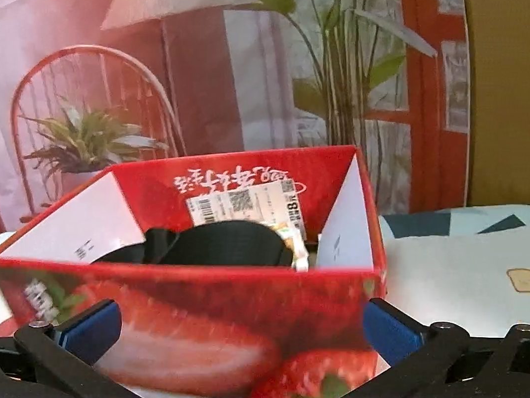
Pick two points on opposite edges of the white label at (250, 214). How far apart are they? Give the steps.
Physical span ≈ 12.9 cm
Edge pixels: (195, 225), (299, 206)
Span in pixels = √((299 - 195)² + (225 - 206)²) = 106 px
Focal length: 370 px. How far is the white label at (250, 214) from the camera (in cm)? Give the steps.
Depth = focal length × physical span / span in pixels = 370 × 12.9 / 106 = 45.0 cm
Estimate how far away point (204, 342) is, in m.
0.228
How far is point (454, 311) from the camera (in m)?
0.307
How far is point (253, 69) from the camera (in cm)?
57.3
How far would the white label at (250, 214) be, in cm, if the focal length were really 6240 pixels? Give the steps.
Depth = focal length × physical span / span in pixels = 6240 × 12.9 / 106 = 759.4 cm
